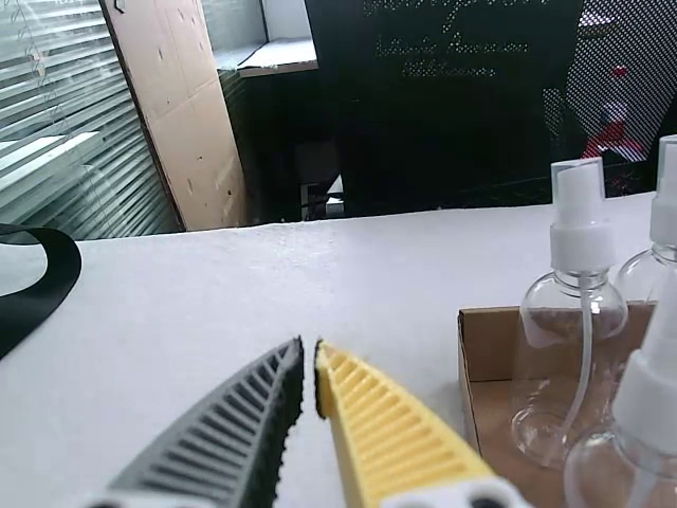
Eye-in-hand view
What distance is there between the point at 442,309 and the point at 281,337? In millimetres, please. Return JSON. -> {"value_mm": 127}
Which sits further from the lens, the point at 317,298 or the point at 212,419? Return JSON. -> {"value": "point at 317,298"}
Can you measure the point at 317,298 to the point at 359,393? In millimetres, please. Return JSON. -> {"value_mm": 293}
If you measured from the camera, would the point at 442,309 or the point at 412,67 be closer? Return JSON. -> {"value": "point at 442,309"}
i need the depth for the point at 359,393
In millimetres, please. Return JSON. -> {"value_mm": 109}
